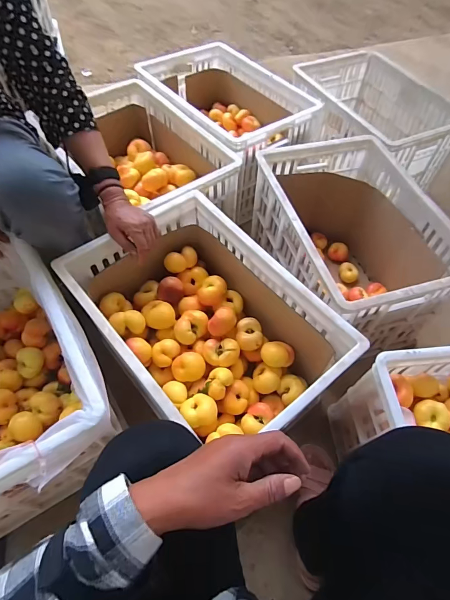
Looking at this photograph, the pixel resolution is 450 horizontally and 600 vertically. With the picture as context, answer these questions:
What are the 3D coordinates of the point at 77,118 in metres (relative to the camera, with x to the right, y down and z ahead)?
(-0.267, -0.327, 0.666)

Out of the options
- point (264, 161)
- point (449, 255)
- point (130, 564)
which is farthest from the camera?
point (264, 161)

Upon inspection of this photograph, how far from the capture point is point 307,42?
1971mm

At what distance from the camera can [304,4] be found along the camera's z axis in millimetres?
2149

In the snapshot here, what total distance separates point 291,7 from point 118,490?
2.643 meters

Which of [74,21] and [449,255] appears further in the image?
[74,21]

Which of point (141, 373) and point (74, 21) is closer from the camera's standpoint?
point (141, 373)

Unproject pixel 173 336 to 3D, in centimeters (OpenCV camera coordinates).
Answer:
(-11.5, 8.5, 77.7)

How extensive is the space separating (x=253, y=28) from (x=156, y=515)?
2443mm

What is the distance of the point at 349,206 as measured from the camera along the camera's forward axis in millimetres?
961

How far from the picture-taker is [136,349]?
2.373 ft

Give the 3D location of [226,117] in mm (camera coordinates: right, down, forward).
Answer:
(7, -604, 1211)

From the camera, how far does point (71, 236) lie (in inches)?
28.11

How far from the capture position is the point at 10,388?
776 millimetres

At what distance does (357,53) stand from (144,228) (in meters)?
1.068

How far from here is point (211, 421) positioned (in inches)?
26.29

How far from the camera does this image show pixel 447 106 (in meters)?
1.057

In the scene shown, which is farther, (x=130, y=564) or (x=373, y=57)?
(x=373, y=57)

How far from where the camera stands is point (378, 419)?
1.926ft

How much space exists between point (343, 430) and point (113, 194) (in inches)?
27.30

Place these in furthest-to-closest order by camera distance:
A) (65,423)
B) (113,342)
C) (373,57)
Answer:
1. (373,57)
2. (113,342)
3. (65,423)

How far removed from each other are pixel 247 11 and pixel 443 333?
2.138m

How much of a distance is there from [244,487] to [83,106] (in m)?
0.710
